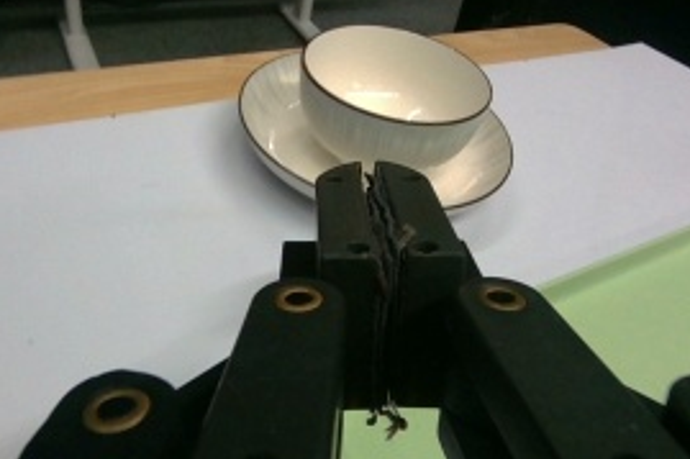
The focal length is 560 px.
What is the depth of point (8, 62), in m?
1.521
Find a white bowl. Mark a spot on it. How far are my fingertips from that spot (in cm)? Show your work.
Where the fingertips would meet: pixel (366, 224), depth ~ 11.2 cm
White bowl: pixel (396, 96), depth ~ 37.3 cm
Forward = object depth - fingertip depth = 37.3 - 11.2 = 26.1 cm
Right of the fingertips ~ 4.5 cm
Down from the fingertips ~ -7.1 cm
Straight-line distance = sqrt(forward**2 + right**2 + down**2) = sqrt(26.1**2 + 4.5**2 + (-7.1)**2) = 27.4 cm
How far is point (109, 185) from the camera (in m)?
0.317
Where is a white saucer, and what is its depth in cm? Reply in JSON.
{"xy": [468, 178], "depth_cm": 34.6}
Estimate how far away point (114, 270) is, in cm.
27.2
